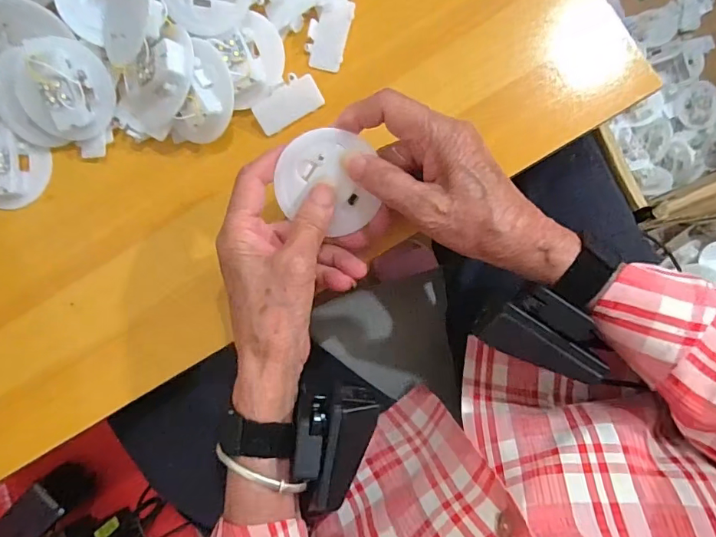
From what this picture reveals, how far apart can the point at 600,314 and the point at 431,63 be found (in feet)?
0.637

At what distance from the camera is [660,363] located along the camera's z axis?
0.788 ft

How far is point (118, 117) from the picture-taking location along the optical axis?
13.73 inches

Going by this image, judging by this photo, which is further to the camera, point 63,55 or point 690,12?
point 690,12

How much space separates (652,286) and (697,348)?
3.6 cm

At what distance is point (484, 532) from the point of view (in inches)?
9.29

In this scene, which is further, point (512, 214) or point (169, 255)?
point (169, 255)

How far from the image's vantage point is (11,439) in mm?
366

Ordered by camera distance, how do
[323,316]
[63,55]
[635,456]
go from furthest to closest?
[323,316] > [63,55] > [635,456]

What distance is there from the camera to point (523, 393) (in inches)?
12.67

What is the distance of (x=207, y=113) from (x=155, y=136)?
53 mm

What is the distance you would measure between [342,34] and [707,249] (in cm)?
51.9

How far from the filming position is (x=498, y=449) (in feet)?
0.877

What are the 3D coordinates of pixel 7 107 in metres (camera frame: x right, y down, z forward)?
(-0.257, -0.118, 0.348)

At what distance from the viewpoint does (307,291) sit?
267 mm

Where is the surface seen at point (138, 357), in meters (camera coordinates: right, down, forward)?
(-0.163, 0.066, 0.352)

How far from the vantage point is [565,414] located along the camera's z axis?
279 mm

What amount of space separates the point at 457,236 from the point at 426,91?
0.121m

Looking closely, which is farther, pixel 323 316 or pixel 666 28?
pixel 666 28

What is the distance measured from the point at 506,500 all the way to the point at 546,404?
9.9 centimetres

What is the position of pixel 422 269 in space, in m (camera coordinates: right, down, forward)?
(0.059, 0.001, 0.440)

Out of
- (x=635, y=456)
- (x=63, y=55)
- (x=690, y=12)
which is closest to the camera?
(x=635, y=456)

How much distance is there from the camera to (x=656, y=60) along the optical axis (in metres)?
0.728
